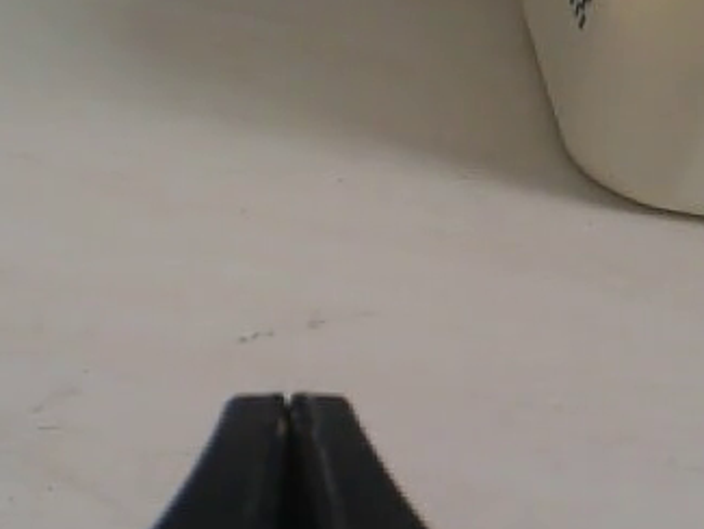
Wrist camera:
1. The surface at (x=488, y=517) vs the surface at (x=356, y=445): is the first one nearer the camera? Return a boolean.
False
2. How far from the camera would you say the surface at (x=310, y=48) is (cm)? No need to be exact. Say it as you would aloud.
Fifty-six centimetres
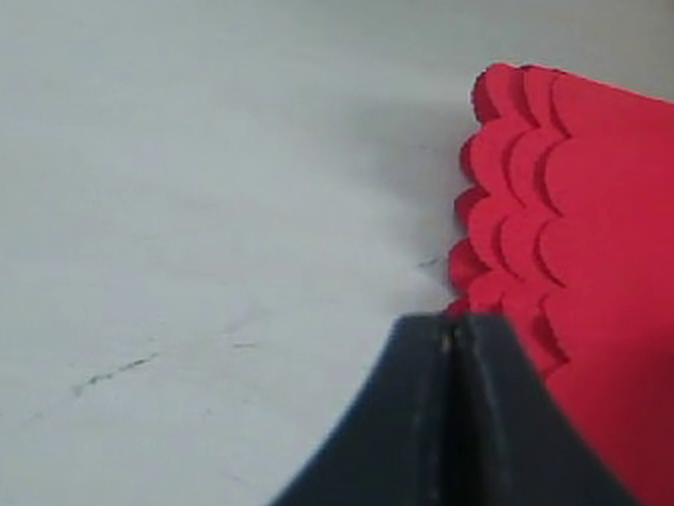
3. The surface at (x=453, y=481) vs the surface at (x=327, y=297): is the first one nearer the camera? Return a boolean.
True
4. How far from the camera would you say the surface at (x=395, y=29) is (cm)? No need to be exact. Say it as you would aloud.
Fifty-two centimetres
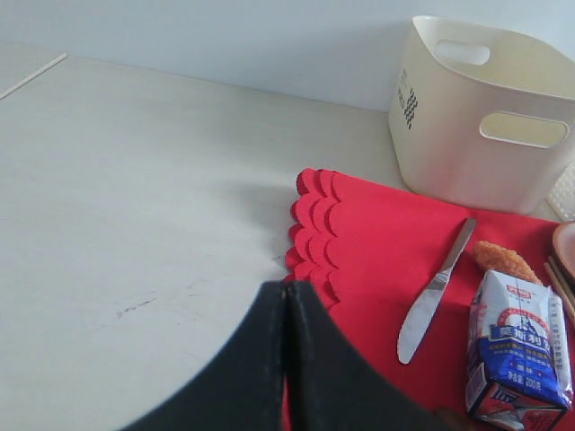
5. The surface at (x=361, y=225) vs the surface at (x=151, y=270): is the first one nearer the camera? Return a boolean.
False
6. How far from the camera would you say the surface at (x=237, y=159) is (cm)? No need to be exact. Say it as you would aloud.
Fifty-one centimetres
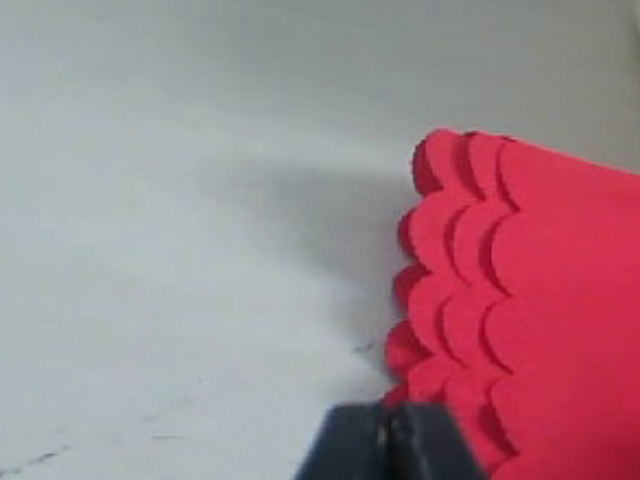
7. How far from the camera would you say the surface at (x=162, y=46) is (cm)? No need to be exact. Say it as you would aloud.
Fifty-five centimetres
